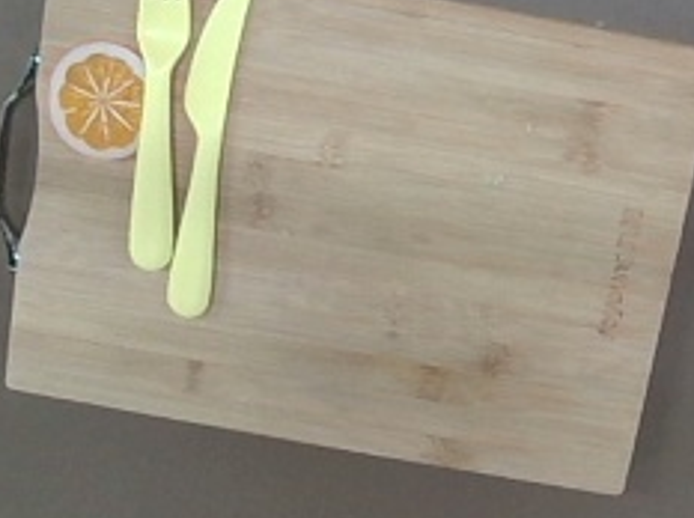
the pale yellow knife located at (212, 69) distance from lens	56.6 cm
the orange located at (93, 99) width	4.7 cm
camera depth of the orange located at (93, 99)	57.0 cm
estimated depth of the cutting board located at (457, 183)	57.9 cm
